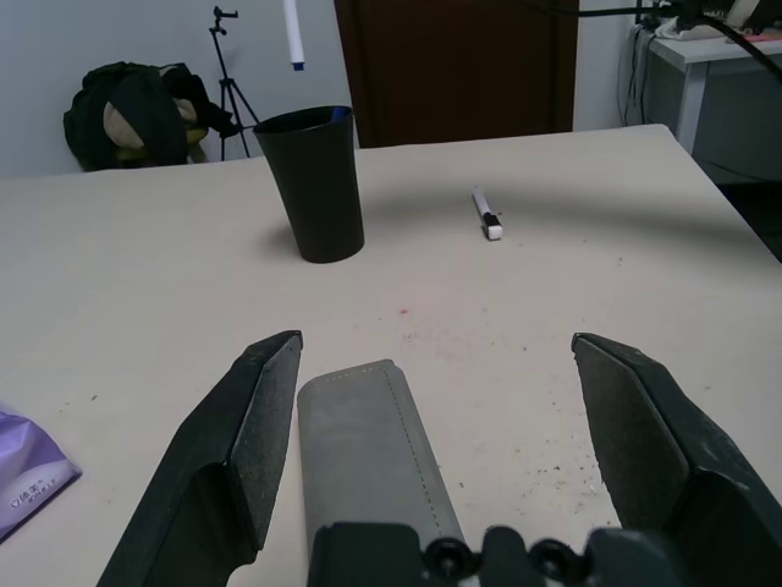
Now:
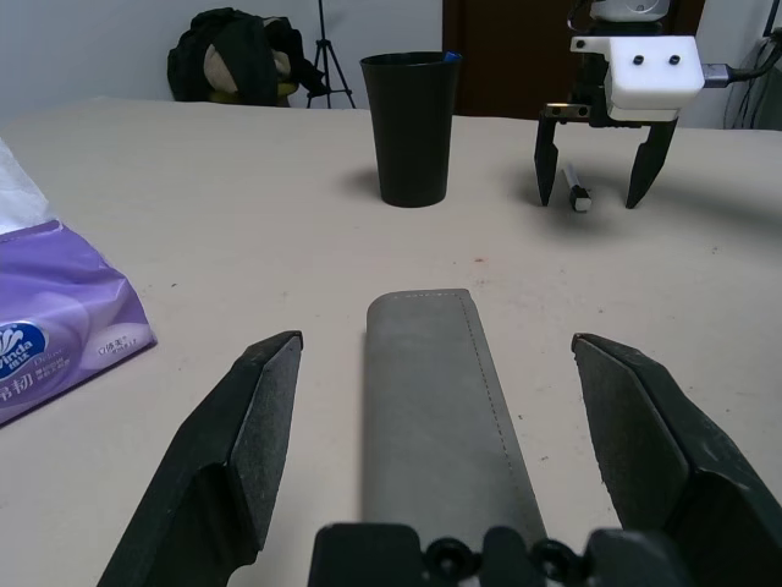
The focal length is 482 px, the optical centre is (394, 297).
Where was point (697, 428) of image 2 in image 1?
on the gripper
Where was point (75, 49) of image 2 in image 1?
out of view
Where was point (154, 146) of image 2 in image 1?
[57, 230]
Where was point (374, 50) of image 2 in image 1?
[279, 82]
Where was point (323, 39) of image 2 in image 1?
[225, 78]
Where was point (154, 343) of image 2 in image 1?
[77, 475]
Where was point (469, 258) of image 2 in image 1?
[394, 311]
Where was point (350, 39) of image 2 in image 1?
[253, 74]
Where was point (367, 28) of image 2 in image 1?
[268, 61]
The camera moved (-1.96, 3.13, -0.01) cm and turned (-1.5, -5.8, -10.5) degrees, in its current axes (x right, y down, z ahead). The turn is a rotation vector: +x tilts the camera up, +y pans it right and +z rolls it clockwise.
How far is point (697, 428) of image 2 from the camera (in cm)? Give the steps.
Match in image 1: it moves with the camera, so can't triangulate
Depth by eye ≈ 7.9 cm
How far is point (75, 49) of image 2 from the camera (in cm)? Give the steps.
Match in image 1: out of view, so can't triangulate
Depth by eye ≈ 135.0 cm
